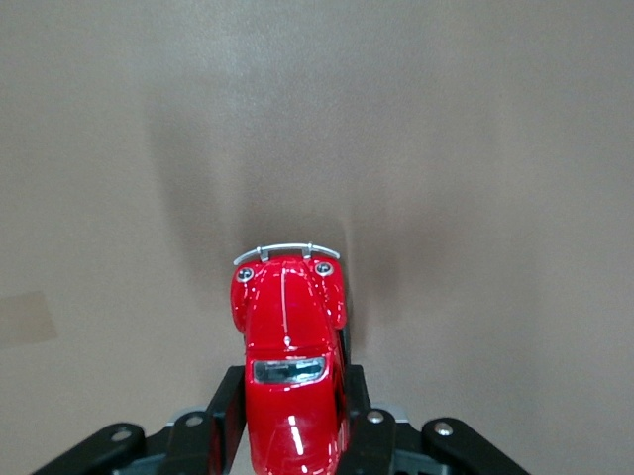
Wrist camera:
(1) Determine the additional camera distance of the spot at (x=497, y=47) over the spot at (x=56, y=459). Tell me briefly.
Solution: 4.7 centimeters, approximately.
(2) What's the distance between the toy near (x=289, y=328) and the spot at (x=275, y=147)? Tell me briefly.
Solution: My estimate is 7.1 centimeters.
